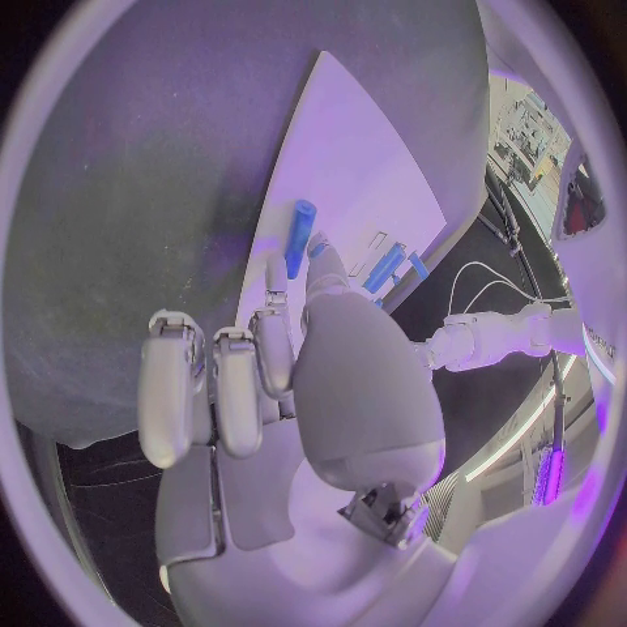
**Taking 20 centimetres as the threshold, is the short blue cylindrical peg located at (x=301, y=235) beyond it from the camera? (Use 'NOT_FOUND' if it's out of view.)**
No

**Say which is nearer to the lens: the surface at (x=358, y=196) or the surface at (x=241, y=209).**
The surface at (x=241, y=209)

